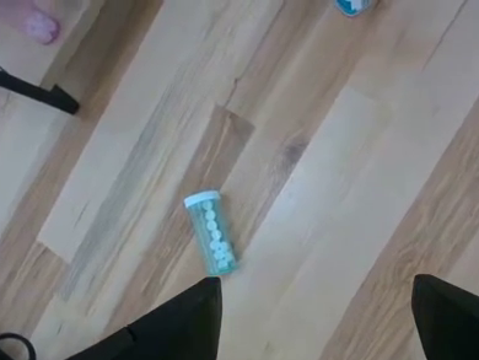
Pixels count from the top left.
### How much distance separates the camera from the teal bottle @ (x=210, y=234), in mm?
approximately 305 mm

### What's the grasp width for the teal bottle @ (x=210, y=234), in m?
approximately 0.024 m

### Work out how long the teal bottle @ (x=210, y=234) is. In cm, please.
approximately 6.5 cm

